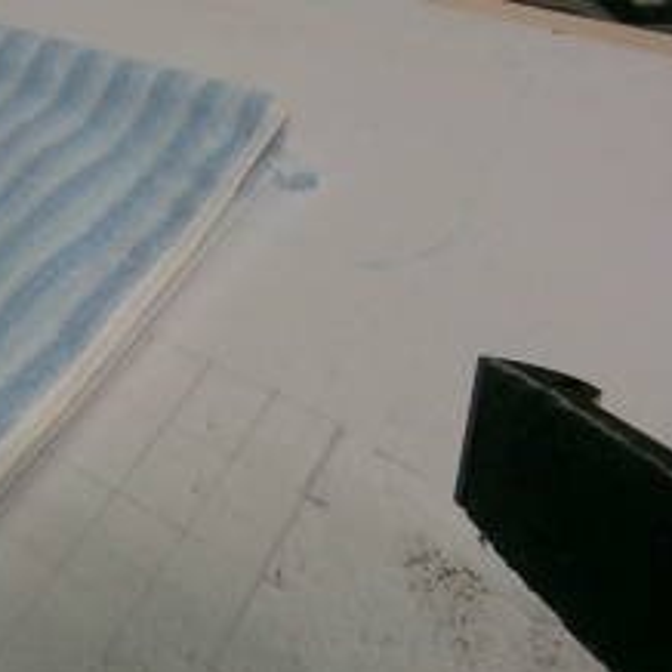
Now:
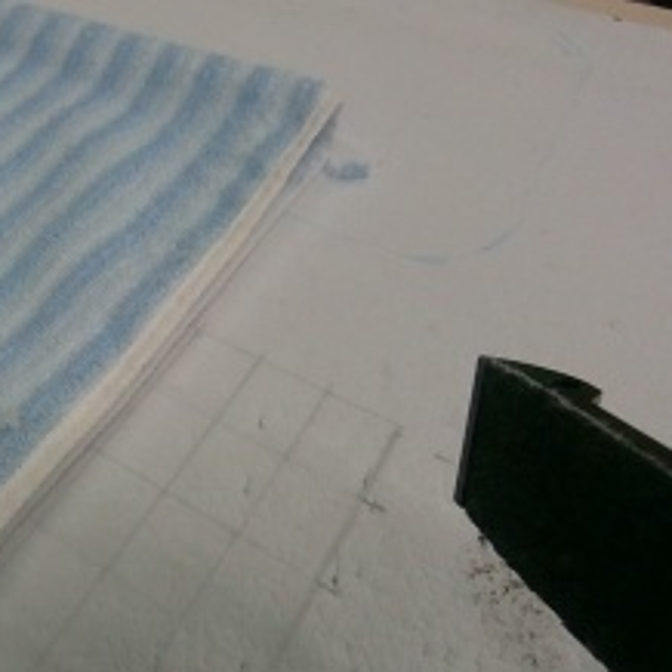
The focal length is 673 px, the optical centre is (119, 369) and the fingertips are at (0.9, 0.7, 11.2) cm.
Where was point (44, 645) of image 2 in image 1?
out of view
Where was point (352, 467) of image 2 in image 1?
[297, 464]
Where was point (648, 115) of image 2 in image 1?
[585, 124]
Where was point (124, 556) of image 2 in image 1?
[76, 555]
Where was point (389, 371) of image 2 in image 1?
[334, 372]
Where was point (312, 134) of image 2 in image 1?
[261, 145]
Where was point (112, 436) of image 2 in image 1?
[66, 439]
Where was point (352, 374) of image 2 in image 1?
[299, 375]
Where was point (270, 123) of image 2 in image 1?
[221, 134]
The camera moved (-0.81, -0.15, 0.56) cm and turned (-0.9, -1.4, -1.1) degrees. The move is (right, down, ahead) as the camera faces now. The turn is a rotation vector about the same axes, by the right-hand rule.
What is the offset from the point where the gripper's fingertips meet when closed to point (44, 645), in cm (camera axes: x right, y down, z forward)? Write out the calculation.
Same point in image 1: out of view, so can't triangulate
Depth by eye ≈ 13.8 cm
Right of the camera = (x - centre x) * depth / focal length = (44 - 119) * 13.8 / 673 = -1.5 cm
Down from the camera = (y - centre y) * depth / focal length = (645 - 369) * 13.8 / 673 = 5.7 cm
Offset = (right, down, depth) - fingertips = (-1.5, 5.7, 13.8) - (0.9, 0.7, 11.2) = (-2.4, 5.0, 2.6) cm
Between the fingers? no
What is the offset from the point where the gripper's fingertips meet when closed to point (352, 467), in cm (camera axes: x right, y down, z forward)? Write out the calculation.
Same point in image 1: (297, 464)
Lens distortion: small
With the camera's turn undone = (297, 464) rotated by (0.9, 1.4, 1.1) degrees = (313, 457)
Shift in x = 313 - 352 = -39 px
Pixels from centre = 313 - 119 = 194 px
Depth = (focal length * move right - pixels from centre * move ahead) / shift = (673 * (-0.81) - 194 * 0.56) / (-39) = (-545.13 - 108.64) / (-39) = -653.77 / (-39) = 16.8 cm
Right of the camera = (x - centre x) * depth / focal length = (352 - 119) * 16.8 / 673 = 5.8 cm
Down from the camera = (y - centre y) * depth / focal length = (467 - 369) * 16.8 / 673 = 2.4 cm
Offset = (right, down, depth) - fingertips = (5.8, 2.4, 16.8) - (0.9, 0.7, 11.2) = (4.9, 1.7, 5.6) cm
Between the fingers? no
